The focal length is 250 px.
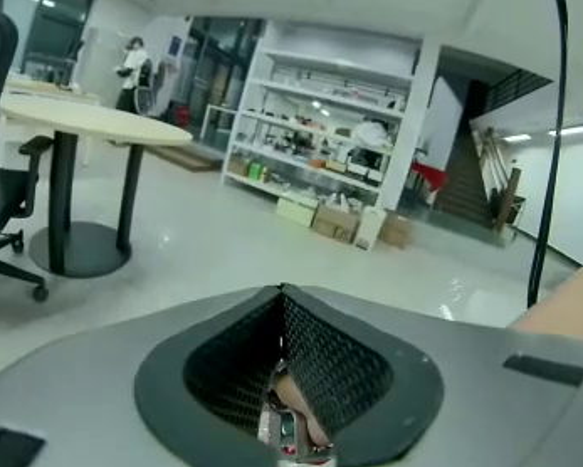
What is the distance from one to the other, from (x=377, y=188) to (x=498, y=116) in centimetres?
551.3

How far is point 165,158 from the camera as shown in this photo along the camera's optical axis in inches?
134.75

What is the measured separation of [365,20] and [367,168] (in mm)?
2103

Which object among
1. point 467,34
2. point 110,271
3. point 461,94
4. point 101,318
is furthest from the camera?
point 461,94

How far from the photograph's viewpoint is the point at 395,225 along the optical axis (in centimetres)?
293.6

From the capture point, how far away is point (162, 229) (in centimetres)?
171.3

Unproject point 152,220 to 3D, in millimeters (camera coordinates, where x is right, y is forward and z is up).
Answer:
(-1030, 1758, 55)

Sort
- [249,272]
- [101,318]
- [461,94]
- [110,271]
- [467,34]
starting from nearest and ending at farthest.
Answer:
1. [101,318]
2. [110,271]
3. [249,272]
4. [467,34]
5. [461,94]

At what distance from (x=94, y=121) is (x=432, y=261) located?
323.1cm

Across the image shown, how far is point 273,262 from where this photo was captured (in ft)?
6.02

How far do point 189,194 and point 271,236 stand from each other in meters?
1.01

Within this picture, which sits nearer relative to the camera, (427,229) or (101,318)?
(101,318)

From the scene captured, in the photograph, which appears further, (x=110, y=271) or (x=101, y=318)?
(x=110, y=271)

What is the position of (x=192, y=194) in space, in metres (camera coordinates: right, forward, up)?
(-1.040, 2.544, 0.384)

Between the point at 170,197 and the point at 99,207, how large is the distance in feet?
2.34

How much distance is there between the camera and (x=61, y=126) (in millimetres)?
567

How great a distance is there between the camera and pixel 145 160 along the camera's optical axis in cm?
303.5

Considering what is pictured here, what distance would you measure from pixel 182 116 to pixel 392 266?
5.38 m

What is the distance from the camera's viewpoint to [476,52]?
89.79 inches

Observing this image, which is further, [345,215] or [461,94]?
[461,94]

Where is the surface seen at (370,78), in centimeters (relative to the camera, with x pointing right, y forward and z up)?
(99.8, 262.9, 182.8)

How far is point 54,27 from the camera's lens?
2.35 metres

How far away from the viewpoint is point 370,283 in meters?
1.96
